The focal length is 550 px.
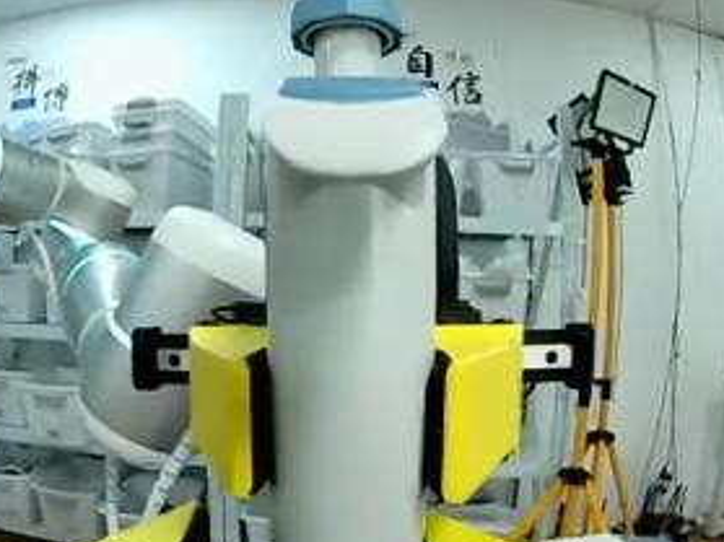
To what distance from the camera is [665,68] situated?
2431 millimetres

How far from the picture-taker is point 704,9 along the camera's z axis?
2.222m

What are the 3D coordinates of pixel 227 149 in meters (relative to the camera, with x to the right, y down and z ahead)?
(-0.456, -0.425, 1.814)

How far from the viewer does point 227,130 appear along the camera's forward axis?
181.8 centimetres

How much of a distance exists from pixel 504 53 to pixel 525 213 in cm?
101.9

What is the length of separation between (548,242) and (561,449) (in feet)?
2.627

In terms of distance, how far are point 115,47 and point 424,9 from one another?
151.5cm

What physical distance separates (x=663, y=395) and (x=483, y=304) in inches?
51.67

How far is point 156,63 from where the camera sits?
2.368 m

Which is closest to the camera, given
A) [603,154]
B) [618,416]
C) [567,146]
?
[603,154]

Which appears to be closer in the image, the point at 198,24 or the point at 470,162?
the point at 470,162

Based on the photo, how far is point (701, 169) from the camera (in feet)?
7.893

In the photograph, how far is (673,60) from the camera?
95.90 inches

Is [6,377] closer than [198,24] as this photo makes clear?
Yes

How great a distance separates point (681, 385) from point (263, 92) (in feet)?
7.961

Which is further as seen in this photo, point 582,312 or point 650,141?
point 650,141

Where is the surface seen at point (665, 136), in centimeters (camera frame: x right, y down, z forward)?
(153.9, -69.8, 240.6)

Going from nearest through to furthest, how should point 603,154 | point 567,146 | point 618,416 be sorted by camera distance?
point 603,154 < point 567,146 < point 618,416

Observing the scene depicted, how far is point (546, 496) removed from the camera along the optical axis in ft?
5.437

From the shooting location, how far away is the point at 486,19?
241.3cm

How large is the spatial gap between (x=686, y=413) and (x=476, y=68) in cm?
195.1

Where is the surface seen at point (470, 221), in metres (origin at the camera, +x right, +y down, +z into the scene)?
(0.363, -0.166, 1.798)

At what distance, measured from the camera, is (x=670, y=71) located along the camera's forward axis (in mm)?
2431
